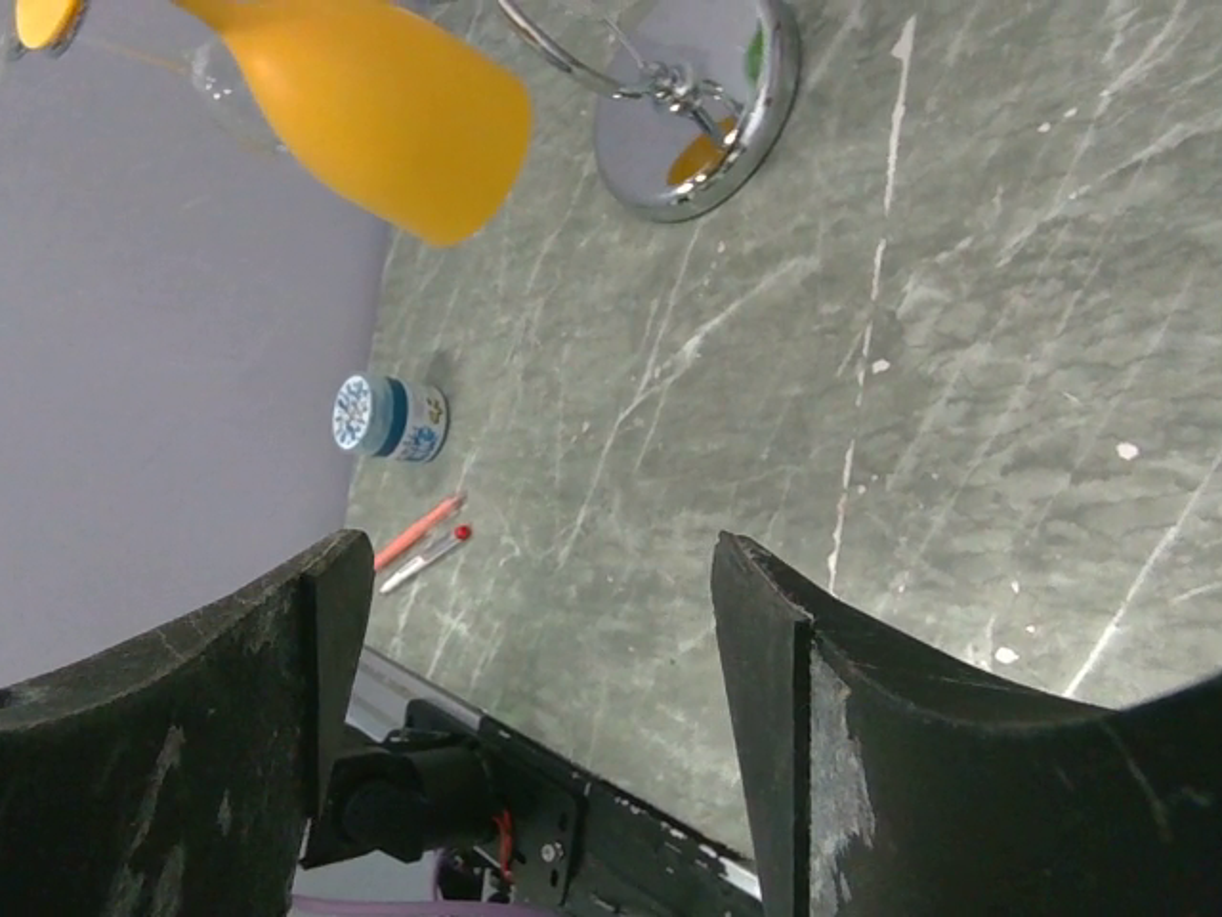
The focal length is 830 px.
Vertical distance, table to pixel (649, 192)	0.6 inches
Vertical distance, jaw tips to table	10.8 inches
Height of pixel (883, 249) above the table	0.0 inches
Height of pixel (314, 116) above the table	9.9 inches
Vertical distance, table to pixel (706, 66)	0.8 inches
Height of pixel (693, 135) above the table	0.8 inches
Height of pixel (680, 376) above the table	0.0 inches
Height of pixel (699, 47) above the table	0.8 inches
